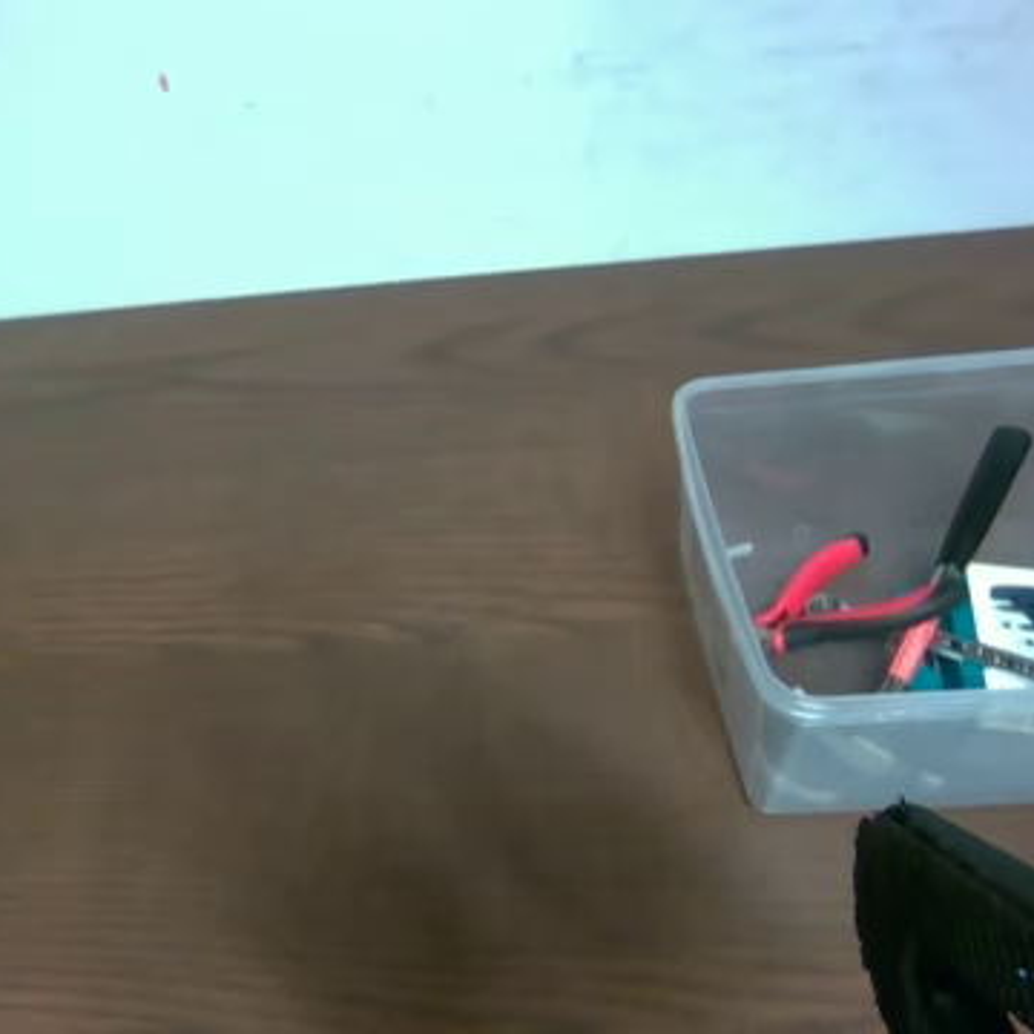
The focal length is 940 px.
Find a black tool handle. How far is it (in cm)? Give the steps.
Location: (1003, 458)
Opposite edges: (949, 563), (1016, 430)
Apparent size = √((1016 - 949)² + (563 - 430)²) = 149 px
True size ≈ 7.0 cm
Depth = focal length · true size / apparent size = 940 · 7.0 / 149 = 44.2 cm
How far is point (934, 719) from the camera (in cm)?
31.3
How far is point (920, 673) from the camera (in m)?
0.407
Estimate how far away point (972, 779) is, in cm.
35.9
